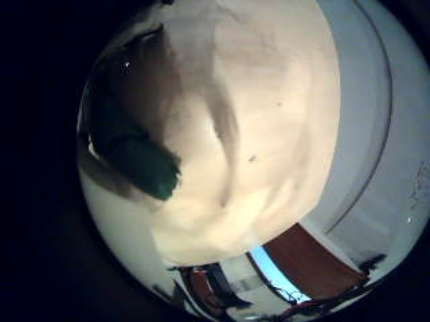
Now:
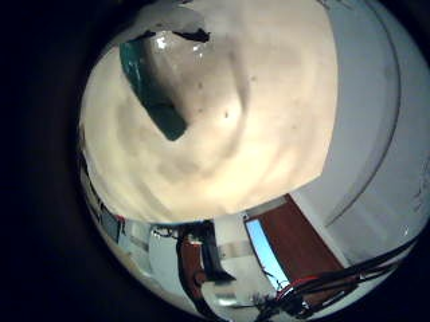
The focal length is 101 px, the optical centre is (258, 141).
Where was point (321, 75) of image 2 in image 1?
[327, 120]
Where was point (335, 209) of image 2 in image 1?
[333, 218]
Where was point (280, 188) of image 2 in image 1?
[282, 229]
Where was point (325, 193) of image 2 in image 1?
[321, 204]
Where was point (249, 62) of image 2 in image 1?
[245, 135]
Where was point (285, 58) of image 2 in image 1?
[293, 114]
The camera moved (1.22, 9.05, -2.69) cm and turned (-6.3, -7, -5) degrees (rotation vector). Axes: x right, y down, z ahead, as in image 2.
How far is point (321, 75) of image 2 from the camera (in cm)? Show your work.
Same point in image 1: (327, 120)
Lens distortion: too large to triangulate
Depth by eye: about 15.6 cm
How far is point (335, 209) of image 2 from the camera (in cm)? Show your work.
Same point in image 1: (333, 218)
Lens distortion: too large to triangulate
Depth by eye: about 73.8 cm
